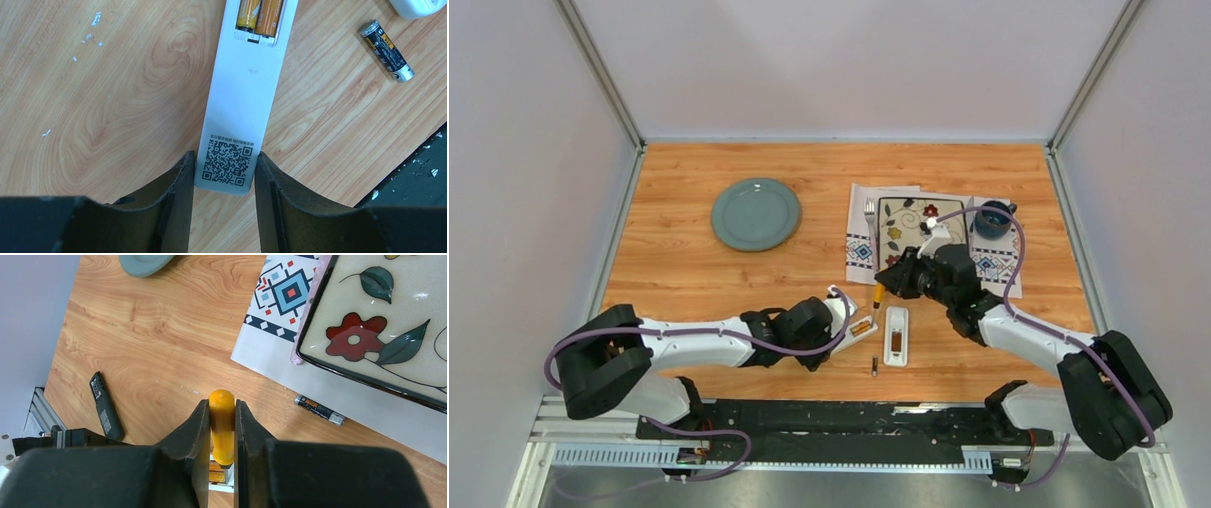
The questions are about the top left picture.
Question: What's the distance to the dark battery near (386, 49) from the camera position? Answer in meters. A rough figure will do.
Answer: 0.13 m

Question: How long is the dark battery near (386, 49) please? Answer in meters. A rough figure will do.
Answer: 0.04 m

